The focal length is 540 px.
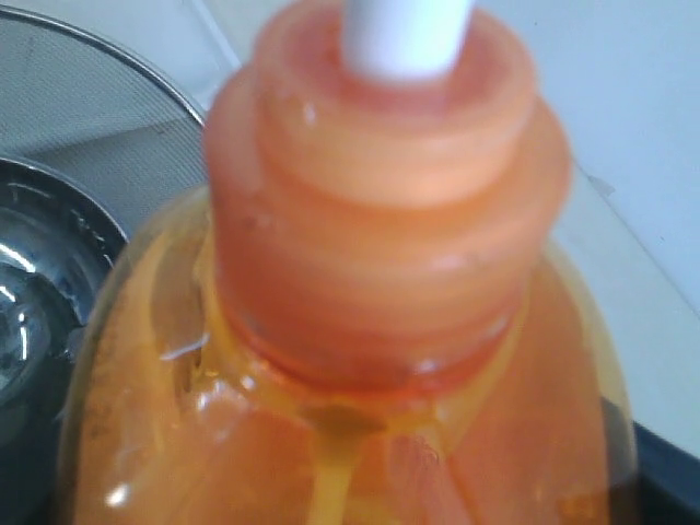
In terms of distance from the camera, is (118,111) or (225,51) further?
(225,51)

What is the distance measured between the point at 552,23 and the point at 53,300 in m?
0.385

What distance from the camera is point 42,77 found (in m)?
0.246

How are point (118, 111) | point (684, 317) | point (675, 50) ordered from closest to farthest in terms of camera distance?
point (118, 111), point (675, 50), point (684, 317)

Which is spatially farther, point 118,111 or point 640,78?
point 640,78

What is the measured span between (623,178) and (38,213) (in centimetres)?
38.3

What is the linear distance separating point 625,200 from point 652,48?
0.110 metres

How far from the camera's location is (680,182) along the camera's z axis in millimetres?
375

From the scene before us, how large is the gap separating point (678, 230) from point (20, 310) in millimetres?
404

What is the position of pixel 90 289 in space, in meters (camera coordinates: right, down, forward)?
(-0.101, 0.019, 0.213)

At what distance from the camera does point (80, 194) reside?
20.8 centimetres

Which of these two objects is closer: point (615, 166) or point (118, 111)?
point (118, 111)

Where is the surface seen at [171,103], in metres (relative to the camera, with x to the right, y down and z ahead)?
(-0.077, -0.059, 0.234)

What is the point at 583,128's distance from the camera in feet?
1.379

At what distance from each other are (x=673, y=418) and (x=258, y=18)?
0.385 m

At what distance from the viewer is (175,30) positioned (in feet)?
1.161

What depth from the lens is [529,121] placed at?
1.442 feet

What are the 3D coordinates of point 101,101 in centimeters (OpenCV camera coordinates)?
(-11.1, -6.3, 24.5)

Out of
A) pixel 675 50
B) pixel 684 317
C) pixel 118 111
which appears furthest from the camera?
pixel 684 317

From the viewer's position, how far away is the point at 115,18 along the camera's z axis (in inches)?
13.45

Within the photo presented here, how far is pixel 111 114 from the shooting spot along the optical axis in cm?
24.6

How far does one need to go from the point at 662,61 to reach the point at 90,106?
34.8 cm

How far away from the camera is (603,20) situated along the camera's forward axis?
381mm
